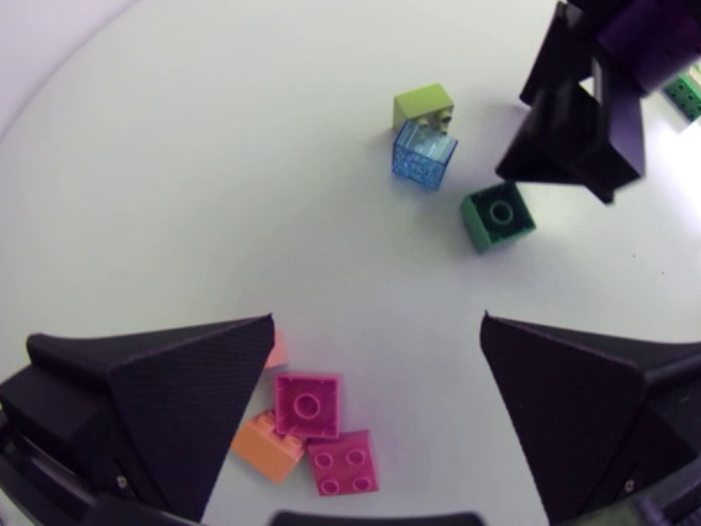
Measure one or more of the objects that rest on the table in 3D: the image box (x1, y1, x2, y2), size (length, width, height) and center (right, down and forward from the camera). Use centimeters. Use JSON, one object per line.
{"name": "magenta toy brick", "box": [307, 431, 378, 497], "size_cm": [3.3, 3.2, 2.3], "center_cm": [-0.5, 10.4, 15.3]}
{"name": "transparent blue toy brick", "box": [393, 121, 457, 190], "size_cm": [3.0, 2.2, 3.2], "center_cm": [4.0, -5.9, 18.0]}
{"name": "green toy brick", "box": [460, 183, 536, 253], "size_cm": [3.5, 3.2, 2.2], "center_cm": [8.1, -2.4, 17.3]}

